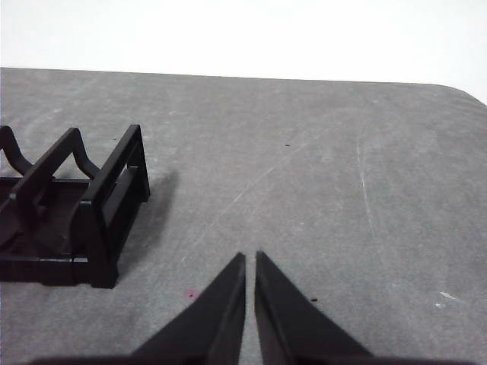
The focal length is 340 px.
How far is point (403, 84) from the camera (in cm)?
71.1
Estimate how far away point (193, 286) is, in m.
0.26
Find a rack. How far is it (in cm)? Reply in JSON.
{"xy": [84, 220], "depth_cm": 21.9}
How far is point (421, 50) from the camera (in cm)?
67.2
